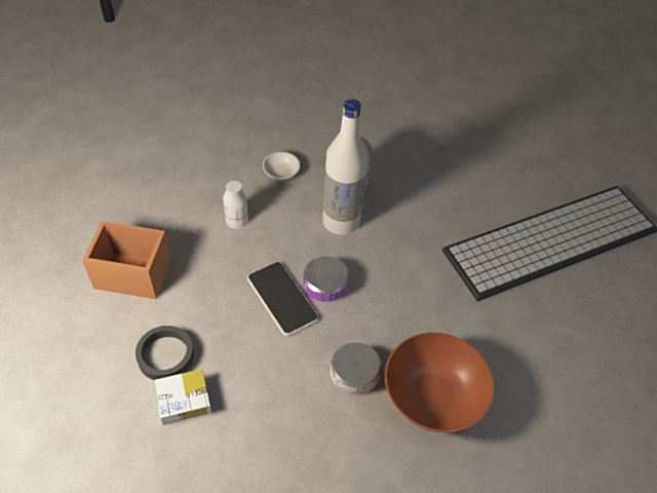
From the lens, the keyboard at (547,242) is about 1.34 meters away.
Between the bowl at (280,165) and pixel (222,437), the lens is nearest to pixel (222,437).
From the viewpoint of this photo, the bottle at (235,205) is 1.29 meters away.
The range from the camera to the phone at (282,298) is 1.24 meters.
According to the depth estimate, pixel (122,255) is 1.29 meters from the camera.
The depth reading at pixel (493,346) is 1.21 meters.
